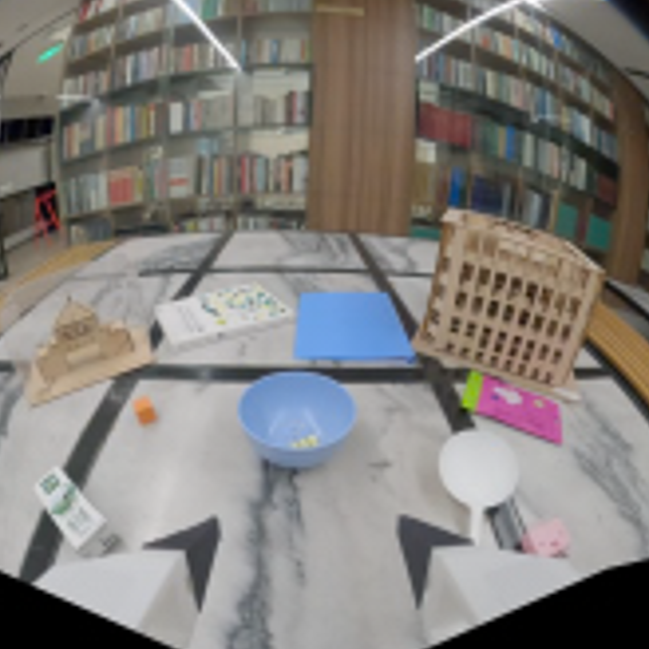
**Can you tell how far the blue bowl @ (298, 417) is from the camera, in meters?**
0.486m

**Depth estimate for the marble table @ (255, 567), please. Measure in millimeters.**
284mm

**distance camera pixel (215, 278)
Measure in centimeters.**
103.6cm

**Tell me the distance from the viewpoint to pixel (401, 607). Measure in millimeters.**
249mm

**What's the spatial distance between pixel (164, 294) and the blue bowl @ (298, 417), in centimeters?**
63.9cm

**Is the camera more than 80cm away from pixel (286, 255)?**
yep

